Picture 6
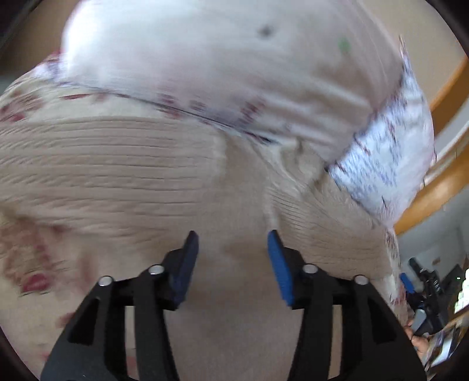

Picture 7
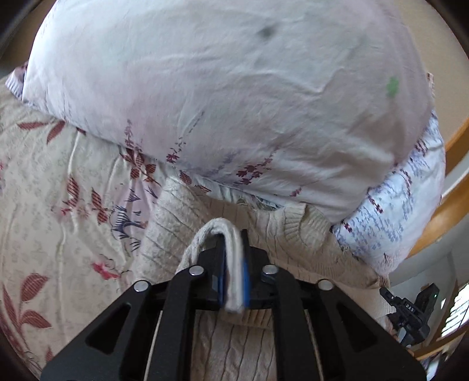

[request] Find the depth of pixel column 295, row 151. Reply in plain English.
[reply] The z-distance from the camera to pixel column 295, row 151 is 0.13m.
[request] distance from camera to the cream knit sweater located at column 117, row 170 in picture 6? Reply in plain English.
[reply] Seen from the camera, the cream knit sweater located at column 117, row 170 in picture 6 lies at a depth of 0.14m.
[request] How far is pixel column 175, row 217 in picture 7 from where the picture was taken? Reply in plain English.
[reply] Pixel column 175, row 217 in picture 7 is at a depth of 0.12m.
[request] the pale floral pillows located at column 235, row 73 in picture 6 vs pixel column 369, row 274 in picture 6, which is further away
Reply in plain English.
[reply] Of the pale floral pillows located at column 235, row 73 in picture 6 and pixel column 369, row 274 in picture 6, the more remote from the camera is pixel column 369, row 274 in picture 6.
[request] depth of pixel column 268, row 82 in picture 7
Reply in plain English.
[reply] Seen from the camera, pixel column 268, row 82 in picture 7 lies at a depth of 0.09m.
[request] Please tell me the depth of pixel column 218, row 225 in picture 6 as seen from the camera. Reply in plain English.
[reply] The camera is separated from pixel column 218, row 225 in picture 6 by 0.16m.
